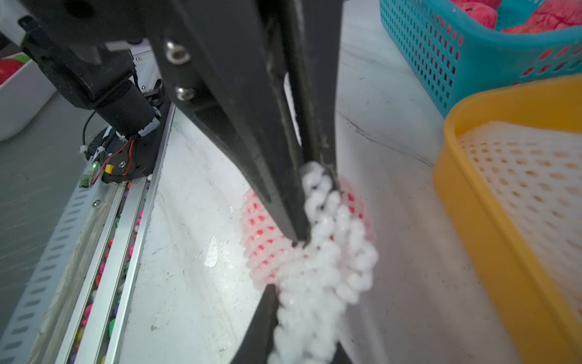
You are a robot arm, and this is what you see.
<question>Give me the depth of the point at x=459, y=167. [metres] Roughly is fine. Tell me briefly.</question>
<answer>From the viewpoint of this photo, the point at x=459, y=167 is 0.14 metres away.</answer>
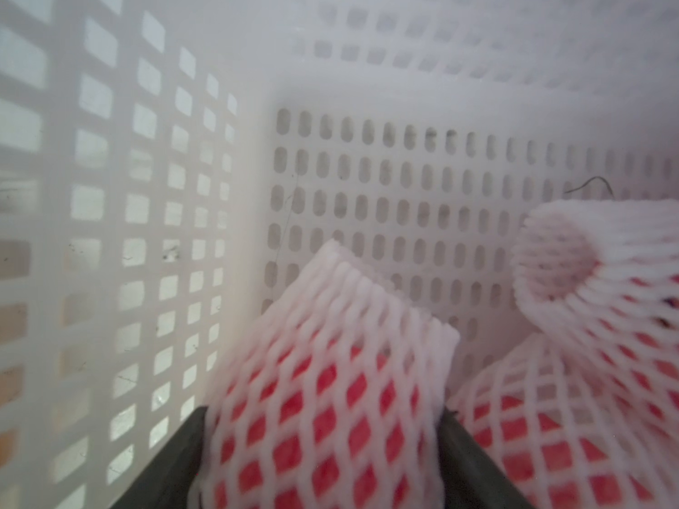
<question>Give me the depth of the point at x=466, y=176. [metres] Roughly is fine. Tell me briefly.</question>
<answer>From the viewpoint of this photo, the point at x=466, y=176 is 0.14 metres away.</answer>
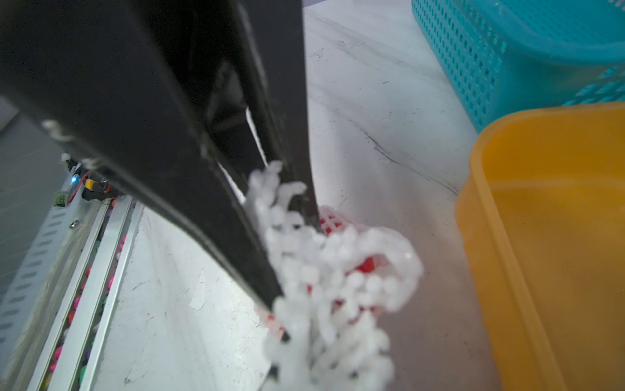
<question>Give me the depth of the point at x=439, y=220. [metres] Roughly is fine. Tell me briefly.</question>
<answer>From the viewpoint of this photo, the point at x=439, y=220 is 0.18 metres away.</answer>
